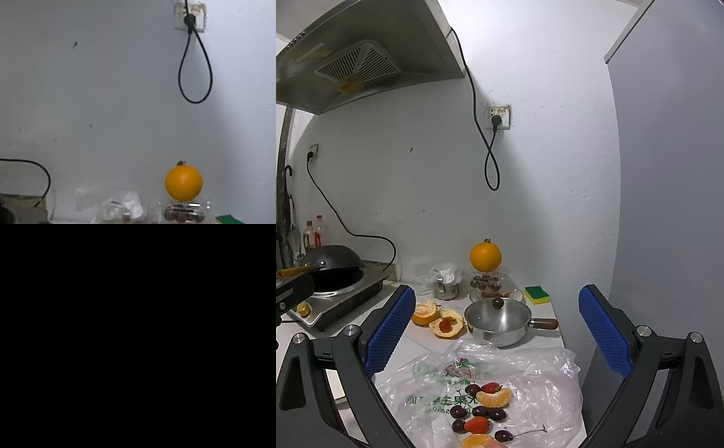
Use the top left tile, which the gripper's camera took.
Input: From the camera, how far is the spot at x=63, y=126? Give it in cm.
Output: 73.7 centimetres.
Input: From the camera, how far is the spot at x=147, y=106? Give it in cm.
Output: 74.1 centimetres.
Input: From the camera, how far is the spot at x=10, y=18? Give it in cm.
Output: 73.2 centimetres.
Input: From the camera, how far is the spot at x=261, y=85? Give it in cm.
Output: 74.7 centimetres.
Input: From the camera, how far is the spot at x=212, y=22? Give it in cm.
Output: 74.4 centimetres.
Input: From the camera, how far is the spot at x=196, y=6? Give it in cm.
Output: 73.8 centimetres.
